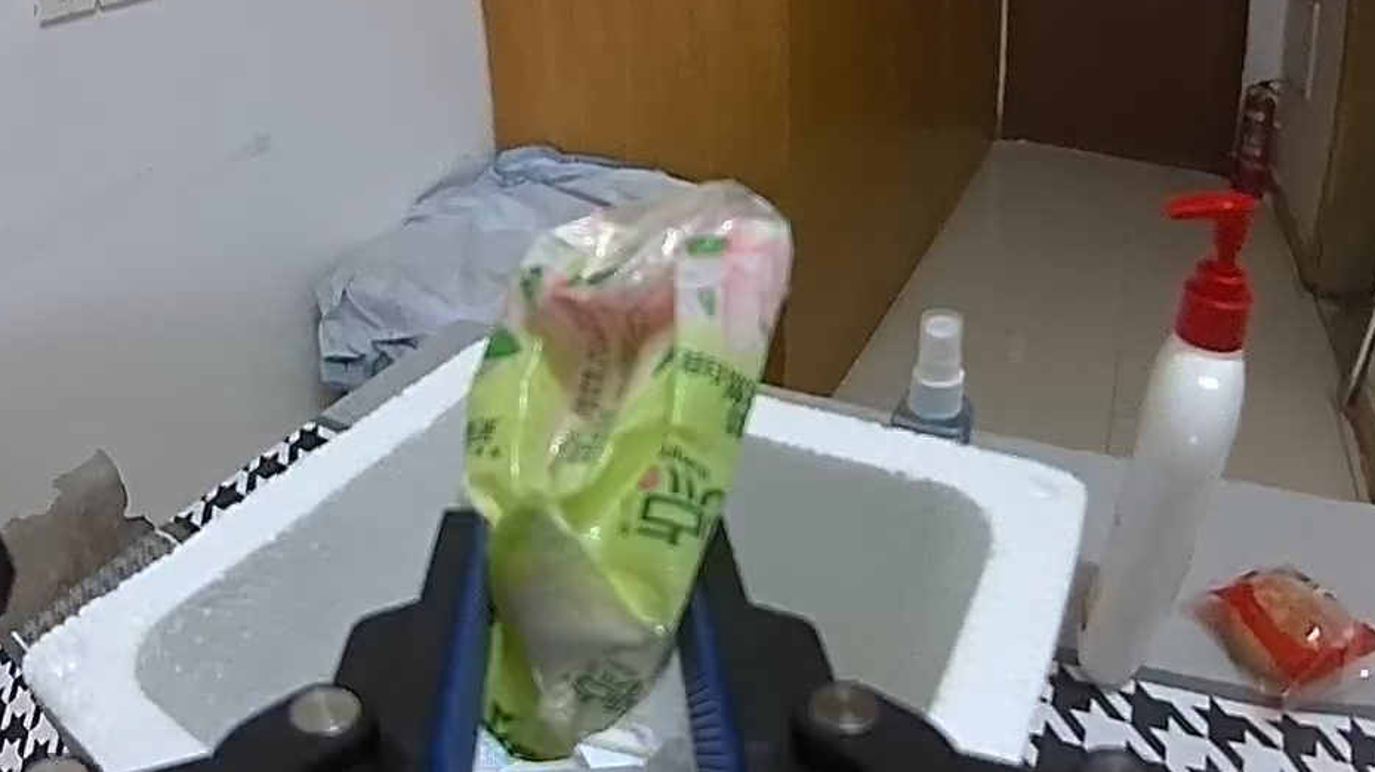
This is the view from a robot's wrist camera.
**Question:** If objects were handed over in order from the top of the image to the bottom, which of the red packet at pixel [1291, 630] or the small spray bottle at pixel [936, 379] would be handed over last?
**Answer:** the red packet

**Question:** For a viewer looking at a mirror reflection of this photo, which item sits on the left-hand side, the red packet at pixel [1291, 630] or the soft green plastic packet at pixel [625, 468]?
**Answer:** the red packet

**Question:** From the camera's view, which side of the small spray bottle at pixel [936, 379] should I push, right or left, to slide it toward the red packet at pixel [1291, 630]?
**Answer:** left

**Question:** If a reach ended at the small spray bottle at pixel [936, 379] instead of the soft green plastic packet at pixel [625, 468], which way must the arm go to fix it, left or right?
**Answer:** left

**Question:** On a centred gripper, which side is a bumper pad against the open white foam box at pixel [1024, 497] least needed, right or left?
**Answer:** left

**Question:** Which of the soft green plastic packet at pixel [625, 468] or the red packet at pixel [1291, 630] has the larger y coordinate if y increases upward in the image?
**Answer:** the soft green plastic packet

